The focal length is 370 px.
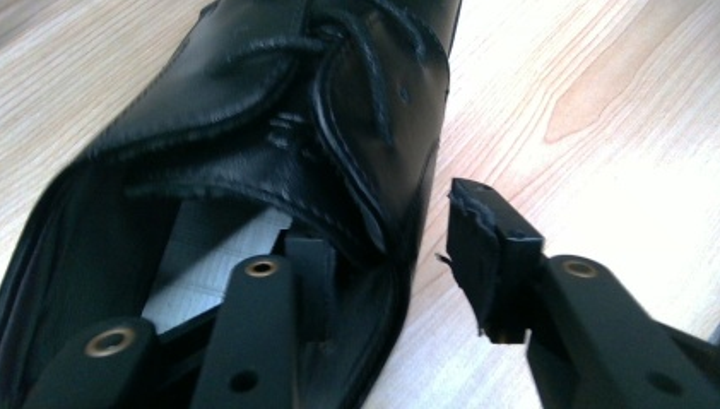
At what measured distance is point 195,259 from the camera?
16.1cm

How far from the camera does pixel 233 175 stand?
2.96 inches

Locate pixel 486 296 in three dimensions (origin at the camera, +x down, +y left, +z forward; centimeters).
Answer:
(2.0, -2.7, 8.0)

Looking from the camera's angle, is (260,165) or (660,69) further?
(660,69)

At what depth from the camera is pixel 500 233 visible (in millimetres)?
75

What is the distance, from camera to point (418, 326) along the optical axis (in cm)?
16.9

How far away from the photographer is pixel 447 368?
0.552 ft

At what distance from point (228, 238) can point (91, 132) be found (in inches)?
3.04

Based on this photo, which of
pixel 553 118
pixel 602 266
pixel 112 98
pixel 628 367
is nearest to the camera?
pixel 628 367

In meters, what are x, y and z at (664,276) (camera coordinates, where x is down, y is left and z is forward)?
(0.036, -0.154, 0.187)

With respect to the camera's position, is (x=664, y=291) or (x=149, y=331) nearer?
(x=149, y=331)

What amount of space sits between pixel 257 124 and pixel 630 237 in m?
0.196

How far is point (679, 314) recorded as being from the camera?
185 millimetres

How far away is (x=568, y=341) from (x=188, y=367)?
0.064 meters

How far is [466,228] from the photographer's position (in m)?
0.092

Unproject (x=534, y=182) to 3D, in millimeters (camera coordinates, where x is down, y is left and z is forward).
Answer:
(-11, -87, 185)

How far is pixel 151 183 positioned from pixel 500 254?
74mm

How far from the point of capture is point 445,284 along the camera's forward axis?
0.567ft

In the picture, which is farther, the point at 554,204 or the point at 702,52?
the point at 702,52

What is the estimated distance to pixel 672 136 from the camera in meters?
0.198

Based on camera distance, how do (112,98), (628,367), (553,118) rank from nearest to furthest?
(628,367) < (112,98) < (553,118)

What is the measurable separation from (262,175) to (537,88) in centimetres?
17.1

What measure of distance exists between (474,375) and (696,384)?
13.5cm
